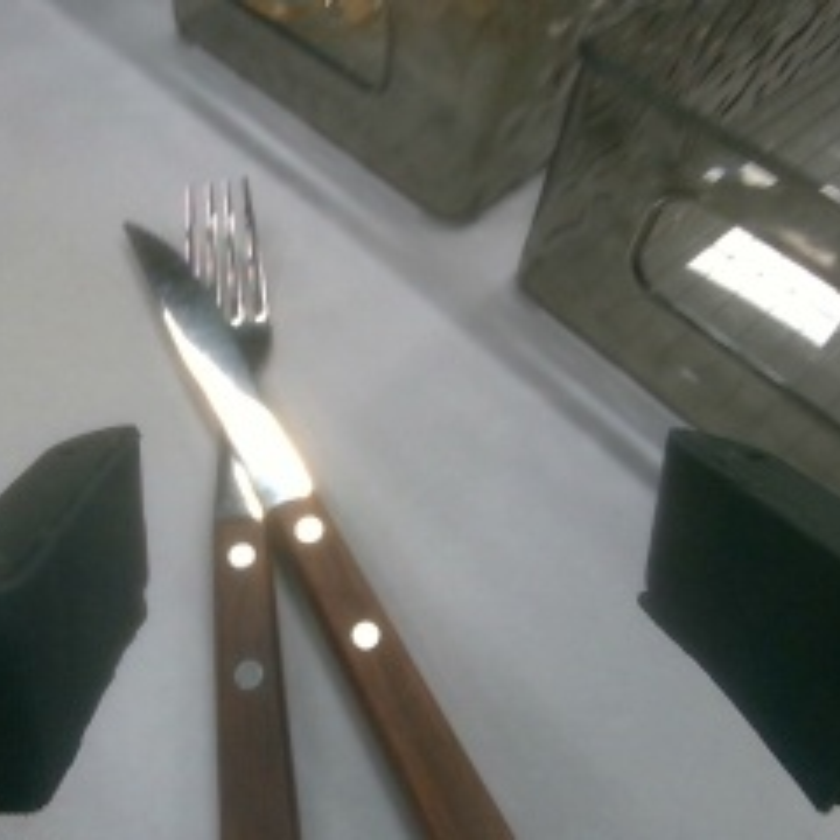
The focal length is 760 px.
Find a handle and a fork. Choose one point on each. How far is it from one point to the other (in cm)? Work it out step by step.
Handle: at (435, 768), depth ≈ 15.0 cm
Fork: at (253, 750), depth ≈ 15.1 cm
Difference in the image plane ≈ 3.6 cm
Depth difference = 15.1 − 15.0 = 0.1 cm
Straight-line distance = √(difference in the image plane² + depth difference²) = √(3.6² + 0.1²) = 3.6 cm
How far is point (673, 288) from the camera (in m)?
0.185
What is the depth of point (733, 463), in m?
0.086
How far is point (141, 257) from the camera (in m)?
0.224
